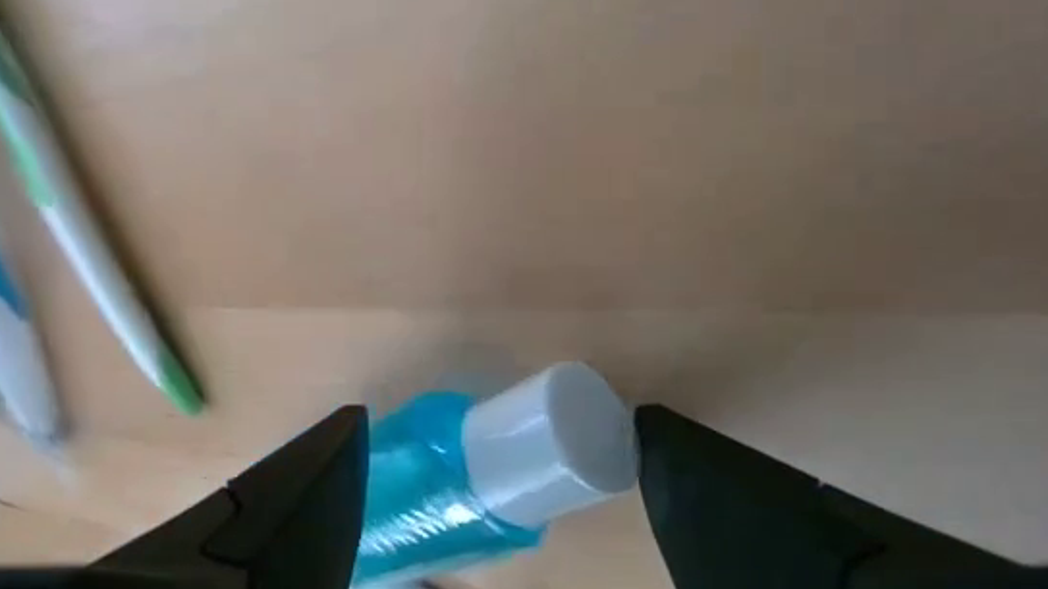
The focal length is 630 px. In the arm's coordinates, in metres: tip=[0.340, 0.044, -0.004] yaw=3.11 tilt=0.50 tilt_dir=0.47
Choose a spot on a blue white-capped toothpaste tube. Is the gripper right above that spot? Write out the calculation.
Blue white-capped toothpaste tube: pixel (493, 468)
Going straight down, the gripper lands at: (510, 431)
Gap right in the picture ~ 0.002 m
Gap up in the picture ~ 0.002 m
Picture right, in the arm's axes = (cos(yaw), sin(yaw)) = (cos(3.11), sin(3.11)) = (-1.000, 0.032)
Picture up, in the arm's axes = (-sin(yaw), cos(yaw)) = (-0.032, -1.000)
Move = gap right * picture right + gap up * picture up = 0.002 * (-1.000, 0.032) + 0.002 * (-0.032, -1.000) = (-0.002, -0.002) m
Goal = tip + move = (0.340, 0.044) + (-0.002, -0.002) = (0.338, 0.042) m
Length of the move = sqrt((-0.002)**2 + (-0.002)**2) = 0.003 m
Lined up (within 0.02 m)? 0.003 < 0.02, so yes
